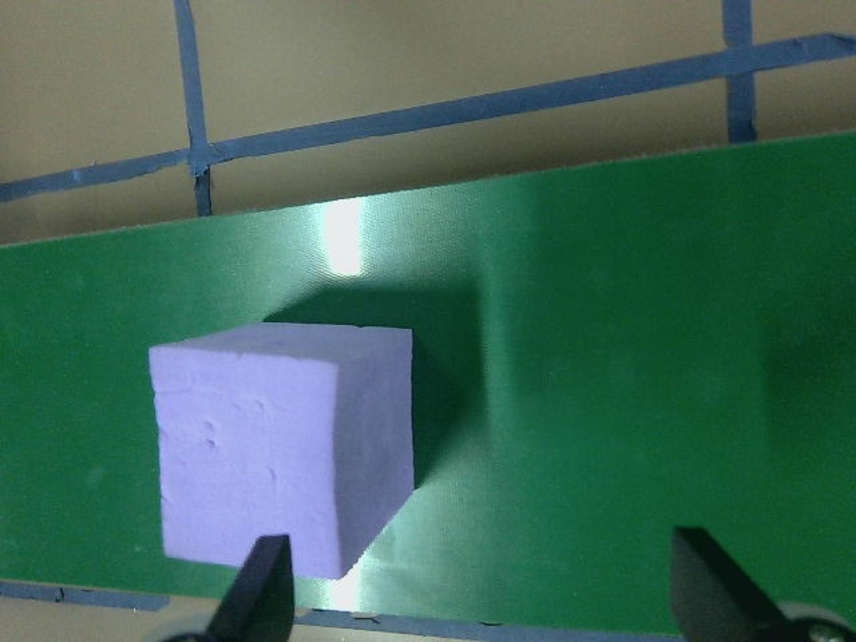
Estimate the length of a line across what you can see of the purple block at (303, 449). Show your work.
True size: about 7.8 cm
Endpoints: (160, 451), (410, 448)
Size in the image = sqrt((410 - 160)^2 + (451 - 448)^2) = 250 px
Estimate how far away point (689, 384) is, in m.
0.185
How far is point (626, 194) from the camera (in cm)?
18.3
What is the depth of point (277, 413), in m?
0.172
